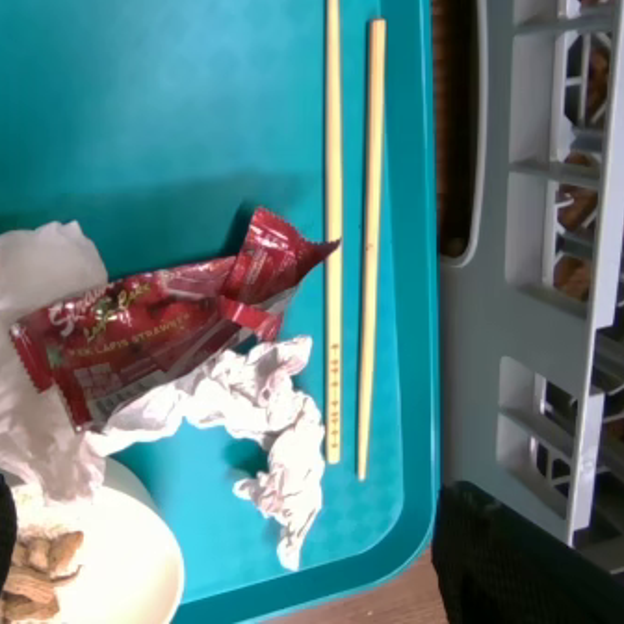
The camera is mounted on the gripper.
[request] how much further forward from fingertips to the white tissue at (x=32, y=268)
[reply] 16.4 centimetres.
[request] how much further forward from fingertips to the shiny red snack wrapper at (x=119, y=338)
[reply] 14.8 centimetres.
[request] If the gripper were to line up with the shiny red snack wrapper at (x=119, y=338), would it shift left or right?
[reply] Left.
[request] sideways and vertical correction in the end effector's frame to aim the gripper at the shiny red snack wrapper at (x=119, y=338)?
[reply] Left: 4.4 centimetres and down: 5.7 centimetres.
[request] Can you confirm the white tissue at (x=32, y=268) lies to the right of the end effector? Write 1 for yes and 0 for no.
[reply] 0
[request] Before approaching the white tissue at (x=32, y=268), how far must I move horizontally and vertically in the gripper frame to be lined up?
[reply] Left: 8.2 centimetres and down: 3.2 centimetres.
